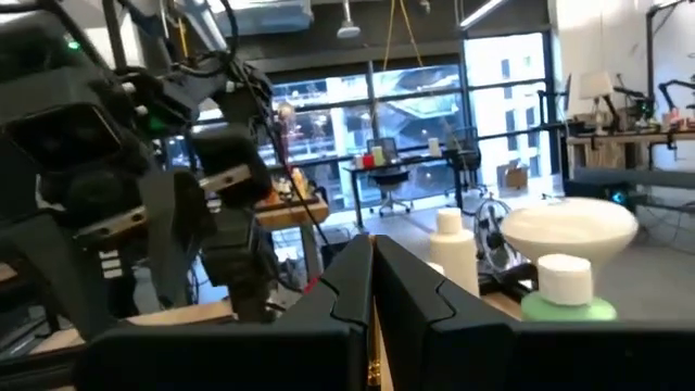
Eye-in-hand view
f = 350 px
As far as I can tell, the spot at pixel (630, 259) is 2.44m from the camera.
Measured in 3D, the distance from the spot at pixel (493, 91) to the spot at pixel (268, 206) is 4.06m.
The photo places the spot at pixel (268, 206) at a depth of 1.58m.
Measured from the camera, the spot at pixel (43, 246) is 0.18m away.
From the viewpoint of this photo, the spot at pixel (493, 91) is 4.63m away.
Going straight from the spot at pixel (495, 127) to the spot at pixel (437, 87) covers 0.95m.
